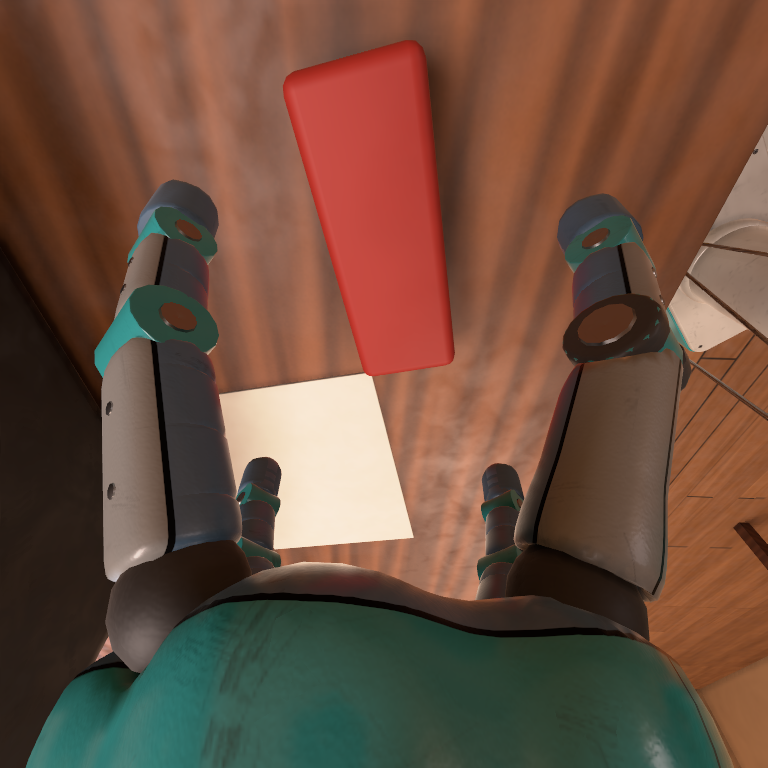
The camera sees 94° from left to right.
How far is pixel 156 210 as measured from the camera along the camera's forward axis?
2.91 inches

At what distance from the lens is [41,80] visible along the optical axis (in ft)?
0.659

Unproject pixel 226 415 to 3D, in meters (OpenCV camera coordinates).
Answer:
(-0.155, 0.031, 0.351)

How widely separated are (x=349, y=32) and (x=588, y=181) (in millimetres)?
163

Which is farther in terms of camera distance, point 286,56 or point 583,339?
point 286,56

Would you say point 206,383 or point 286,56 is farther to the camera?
point 286,56

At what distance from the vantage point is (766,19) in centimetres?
18.1

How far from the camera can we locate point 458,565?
1.751 feet

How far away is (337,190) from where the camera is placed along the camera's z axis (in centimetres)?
19.2

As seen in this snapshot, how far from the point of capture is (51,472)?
282mm

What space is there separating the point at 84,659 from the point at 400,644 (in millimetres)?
455

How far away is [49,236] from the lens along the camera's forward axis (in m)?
0.253

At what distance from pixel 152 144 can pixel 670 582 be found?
3.043 meters

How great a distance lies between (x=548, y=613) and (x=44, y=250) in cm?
36.5

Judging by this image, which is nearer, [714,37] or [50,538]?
[714,37]

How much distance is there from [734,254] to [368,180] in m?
0.834

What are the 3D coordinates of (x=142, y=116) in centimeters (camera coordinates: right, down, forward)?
(-14.2, -15.7, 21.0)

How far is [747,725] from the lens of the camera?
3.082 m

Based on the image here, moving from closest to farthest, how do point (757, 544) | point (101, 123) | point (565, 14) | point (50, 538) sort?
point (565, 14) → point (101, 123) → point (50, 538) → point (757, 544)

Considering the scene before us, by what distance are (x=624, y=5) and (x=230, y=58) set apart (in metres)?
0.205

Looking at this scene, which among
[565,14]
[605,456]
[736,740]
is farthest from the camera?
[736,740]

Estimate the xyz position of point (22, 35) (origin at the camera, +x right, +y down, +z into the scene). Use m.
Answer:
(-0.192, -0.185, 0.190)

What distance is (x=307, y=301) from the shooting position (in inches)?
11.00
